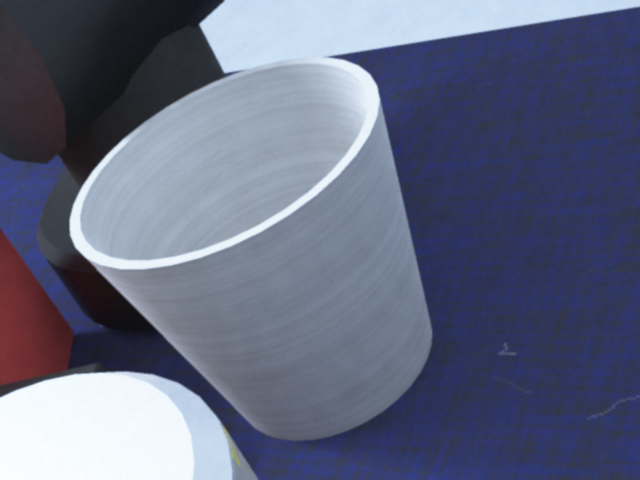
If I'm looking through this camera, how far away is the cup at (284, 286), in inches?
10.9
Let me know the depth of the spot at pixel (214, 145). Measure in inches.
13.5
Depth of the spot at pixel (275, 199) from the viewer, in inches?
13.8
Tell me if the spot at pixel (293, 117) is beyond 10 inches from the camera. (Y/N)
Y
